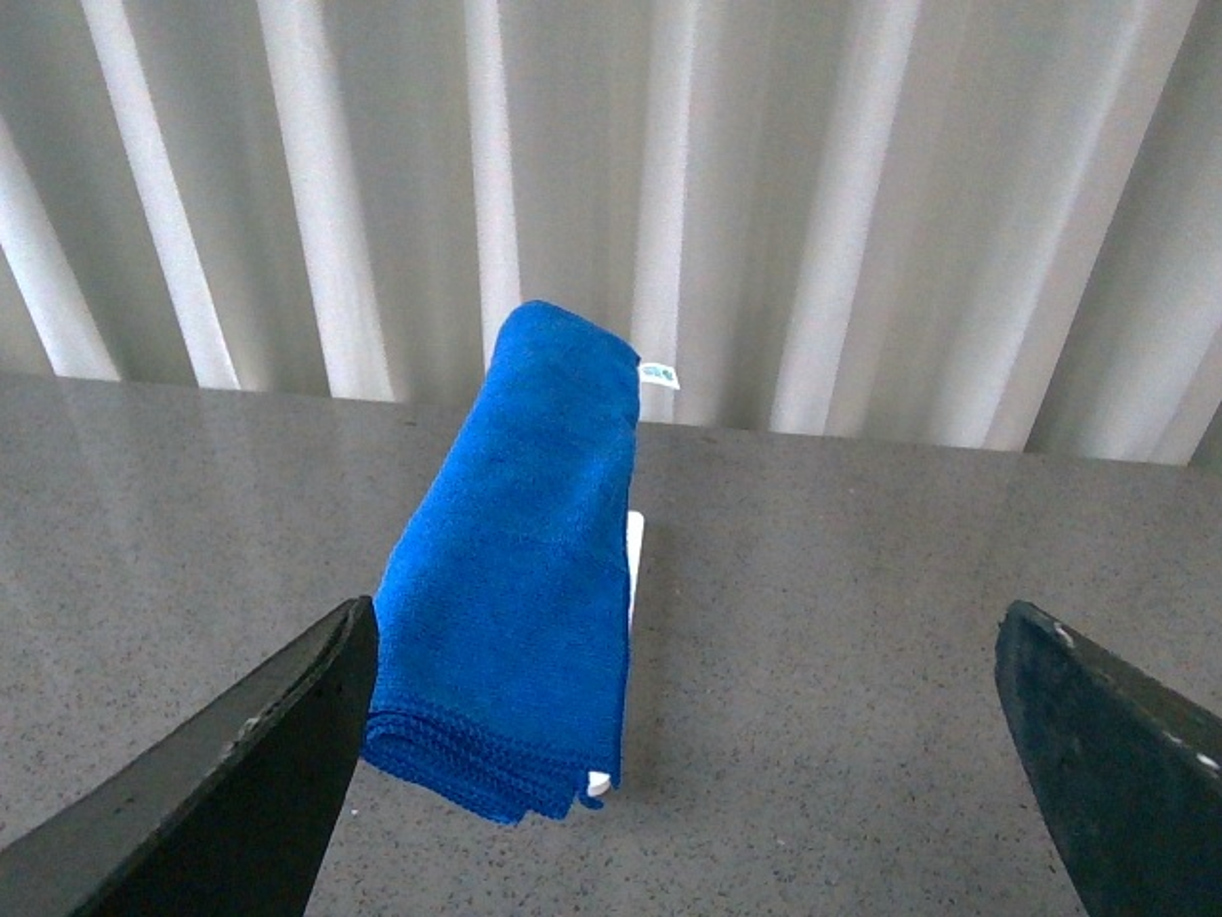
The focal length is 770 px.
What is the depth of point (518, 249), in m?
0.64
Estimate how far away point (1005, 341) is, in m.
0.66
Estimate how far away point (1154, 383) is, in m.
0.67
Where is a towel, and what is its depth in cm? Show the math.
Location: (518, 554)
Edge pixels: (396, 545), (636, 579)
Apparent size = sqrt((636 - 396)^2 + (579 - 545)^2) = 242 px
Real size ≈ 10.0 cm
Depth = focal length * real size / apparent size = 770 * 10.0 / 242 = 31.8 cm
